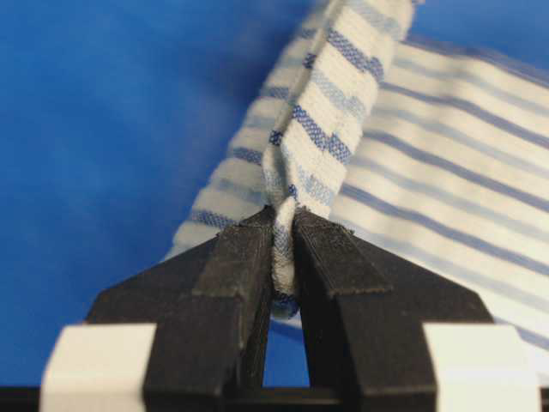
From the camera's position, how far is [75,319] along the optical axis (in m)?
0.21

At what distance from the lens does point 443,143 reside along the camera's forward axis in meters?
0.22

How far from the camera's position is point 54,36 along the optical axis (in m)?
0.25

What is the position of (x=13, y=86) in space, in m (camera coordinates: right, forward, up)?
(-0.113, 0.243, 0.052)

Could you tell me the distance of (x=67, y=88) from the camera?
9.54 inches

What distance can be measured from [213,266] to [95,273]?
0.13 m

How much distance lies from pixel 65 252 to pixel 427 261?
0.14 m

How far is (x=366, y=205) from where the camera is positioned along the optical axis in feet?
0.69

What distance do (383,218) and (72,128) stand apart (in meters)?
0.14

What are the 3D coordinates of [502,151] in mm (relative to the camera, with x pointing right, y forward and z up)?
(97, 222, 21)

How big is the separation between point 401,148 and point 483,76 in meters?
0.05

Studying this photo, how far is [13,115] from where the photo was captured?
0.24 meters

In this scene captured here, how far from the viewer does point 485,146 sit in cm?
22.3

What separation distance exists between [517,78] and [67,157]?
19.6 centimetres

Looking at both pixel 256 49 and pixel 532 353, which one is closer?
pixel 532 353

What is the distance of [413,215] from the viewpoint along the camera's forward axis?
0.694ft

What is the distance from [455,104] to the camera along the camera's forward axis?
0.755 ft

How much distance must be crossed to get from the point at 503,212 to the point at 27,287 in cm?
18.8

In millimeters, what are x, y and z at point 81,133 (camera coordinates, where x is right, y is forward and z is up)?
(-79, 235, 30)

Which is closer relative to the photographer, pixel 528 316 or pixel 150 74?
pixel 528 316
